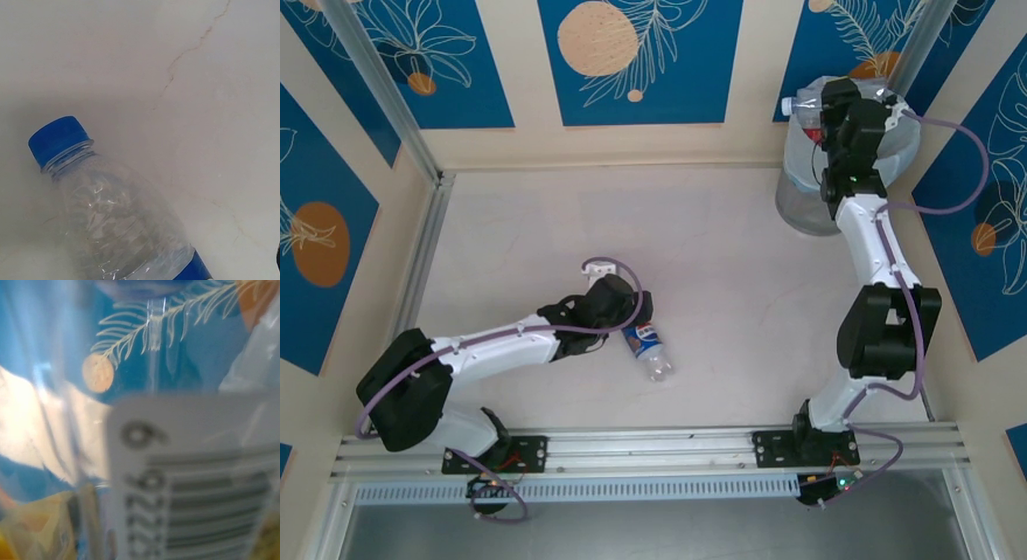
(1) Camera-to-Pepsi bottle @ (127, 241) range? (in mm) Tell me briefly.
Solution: Depth: 140 mm.
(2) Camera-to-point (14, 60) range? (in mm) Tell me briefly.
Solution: Depth: 191 mm.
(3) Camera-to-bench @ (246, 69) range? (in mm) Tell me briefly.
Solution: Depth: 253 mm.
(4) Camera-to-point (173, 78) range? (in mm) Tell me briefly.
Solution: Depth: 227 mm.
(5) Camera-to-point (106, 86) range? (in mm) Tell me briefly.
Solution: Depth: 207 mm.
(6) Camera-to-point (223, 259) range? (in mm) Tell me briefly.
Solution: Depth: 199 mm.
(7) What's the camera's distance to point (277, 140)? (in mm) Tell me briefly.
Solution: 241 mm or so.
